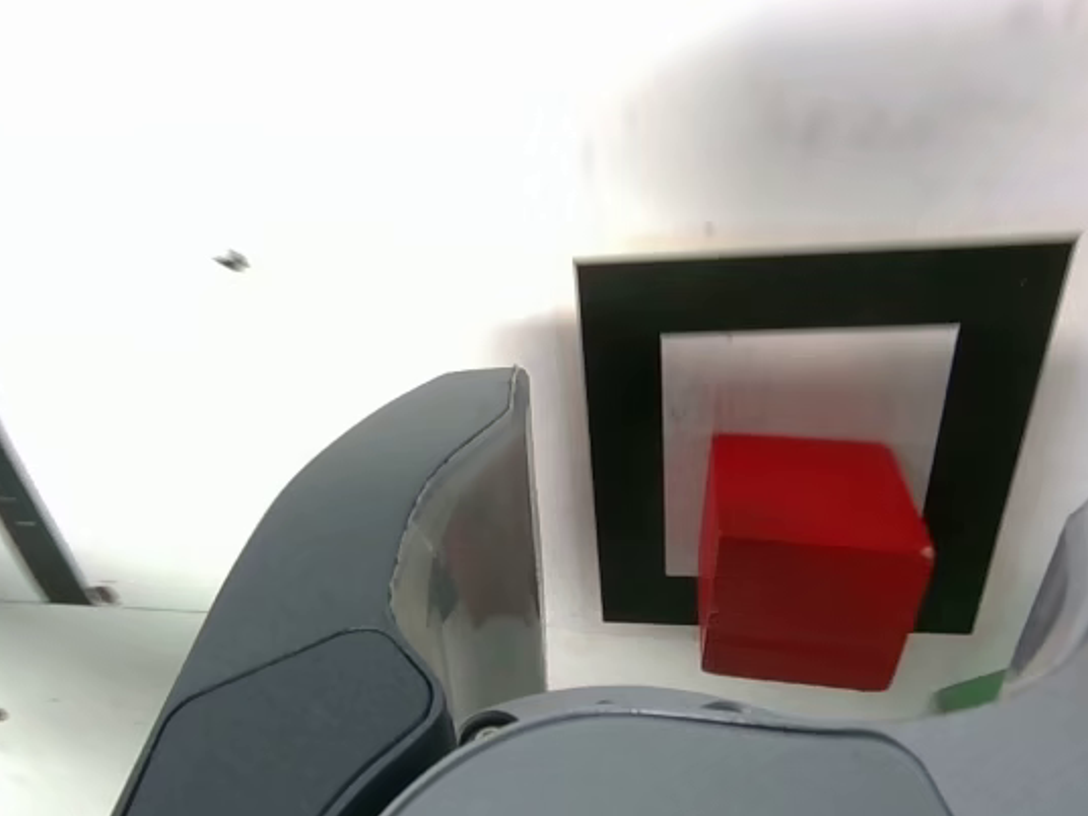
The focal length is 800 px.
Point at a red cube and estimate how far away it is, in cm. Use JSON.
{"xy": [810, 555], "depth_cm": 15.5}
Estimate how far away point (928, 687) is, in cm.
22.1
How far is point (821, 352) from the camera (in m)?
0.173
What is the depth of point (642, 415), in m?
0.189
